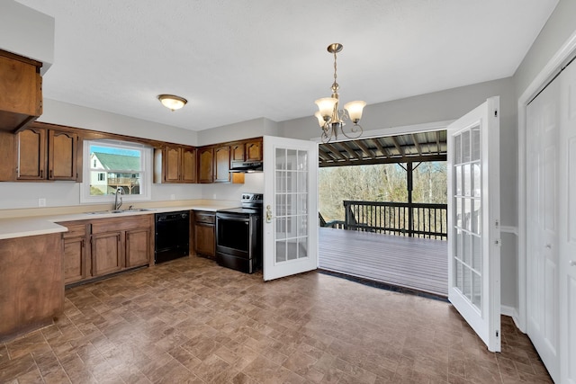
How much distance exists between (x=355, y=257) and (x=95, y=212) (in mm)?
4569

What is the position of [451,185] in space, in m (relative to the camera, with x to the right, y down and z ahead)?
(1.85, -0.07, 2.76)

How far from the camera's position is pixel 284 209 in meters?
3.78

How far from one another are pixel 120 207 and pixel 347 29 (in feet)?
14.6

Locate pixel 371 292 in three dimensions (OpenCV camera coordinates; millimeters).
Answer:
(1088, 1317, 3182)

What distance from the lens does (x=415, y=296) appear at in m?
3.06

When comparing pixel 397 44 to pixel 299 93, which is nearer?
pixel 397 44

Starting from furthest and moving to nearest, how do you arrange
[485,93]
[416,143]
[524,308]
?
1. [416,143]
2. [485,93]
3. [524,308]

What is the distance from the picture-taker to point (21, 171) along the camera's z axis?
122 inches

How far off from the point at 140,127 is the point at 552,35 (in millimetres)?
5285

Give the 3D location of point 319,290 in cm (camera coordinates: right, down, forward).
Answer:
(42, 131, 326)

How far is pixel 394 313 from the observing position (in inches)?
104

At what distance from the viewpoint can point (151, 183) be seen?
15.7 feet

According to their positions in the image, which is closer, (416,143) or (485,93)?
(485,93)

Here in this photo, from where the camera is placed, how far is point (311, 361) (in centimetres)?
192

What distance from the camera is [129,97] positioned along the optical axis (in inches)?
133

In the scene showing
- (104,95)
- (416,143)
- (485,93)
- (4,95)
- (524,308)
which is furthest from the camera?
(416,143)

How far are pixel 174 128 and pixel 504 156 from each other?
526 cm

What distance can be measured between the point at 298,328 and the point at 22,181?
3907 mm

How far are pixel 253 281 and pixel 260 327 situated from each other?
1.23 m

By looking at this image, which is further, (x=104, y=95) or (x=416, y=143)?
(x=416, y=143)

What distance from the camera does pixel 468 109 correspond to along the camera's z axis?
288 cm

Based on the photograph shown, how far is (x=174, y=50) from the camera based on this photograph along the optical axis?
2.21 meters
